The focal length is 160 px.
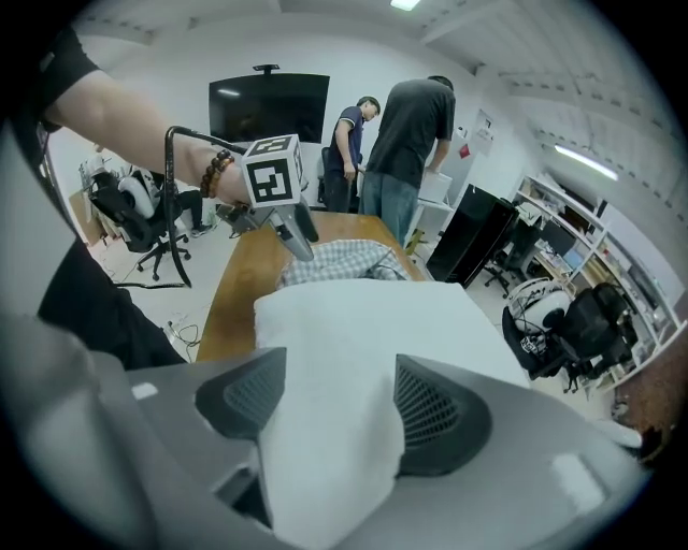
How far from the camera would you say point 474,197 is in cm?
115.6

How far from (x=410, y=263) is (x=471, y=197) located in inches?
49.75

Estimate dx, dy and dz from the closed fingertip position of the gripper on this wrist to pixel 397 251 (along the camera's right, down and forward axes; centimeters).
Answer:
(19.8, -11.9, 49.1)

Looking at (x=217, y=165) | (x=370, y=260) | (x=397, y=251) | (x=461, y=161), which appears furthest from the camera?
(x=461, y=161)

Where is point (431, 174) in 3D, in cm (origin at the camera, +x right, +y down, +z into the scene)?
(65.7, -73.1, 108.0)

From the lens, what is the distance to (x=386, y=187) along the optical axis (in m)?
0.880

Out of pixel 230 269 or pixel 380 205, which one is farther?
pixel 380 205

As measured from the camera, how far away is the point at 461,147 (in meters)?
1.325

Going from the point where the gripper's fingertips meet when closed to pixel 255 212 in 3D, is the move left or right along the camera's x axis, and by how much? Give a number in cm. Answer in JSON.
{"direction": "left", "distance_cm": 13.1}

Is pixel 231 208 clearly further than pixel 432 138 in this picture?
No

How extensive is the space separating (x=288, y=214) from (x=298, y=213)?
0.056 m

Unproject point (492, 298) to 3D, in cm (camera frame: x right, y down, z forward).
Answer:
(180.8, 35.2, 161.6)

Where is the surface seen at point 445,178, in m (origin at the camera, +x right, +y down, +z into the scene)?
(0.807, -0.736, 1.117)

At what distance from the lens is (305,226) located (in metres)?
0.323

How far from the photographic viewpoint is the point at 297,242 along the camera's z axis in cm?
27.1

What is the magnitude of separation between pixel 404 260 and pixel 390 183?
1.790ft

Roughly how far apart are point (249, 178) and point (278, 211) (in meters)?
0.070

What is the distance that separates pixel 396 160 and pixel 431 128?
0.267 m

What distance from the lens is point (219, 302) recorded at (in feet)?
1.060

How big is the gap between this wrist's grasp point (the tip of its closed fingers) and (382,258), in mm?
325

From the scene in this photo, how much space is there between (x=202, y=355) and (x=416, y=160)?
1.118 meters

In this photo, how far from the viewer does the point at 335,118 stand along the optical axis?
4.814 ft

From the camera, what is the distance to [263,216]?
23.3cm

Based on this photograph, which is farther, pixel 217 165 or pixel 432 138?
pixel 432 138

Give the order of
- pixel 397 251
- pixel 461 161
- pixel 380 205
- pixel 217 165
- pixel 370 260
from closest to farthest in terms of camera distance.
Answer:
pixel 217 165 → pixel 370 260 → pixel 397 251 → pixel 380 205 → pixel 461 161

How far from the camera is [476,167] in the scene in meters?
1.773
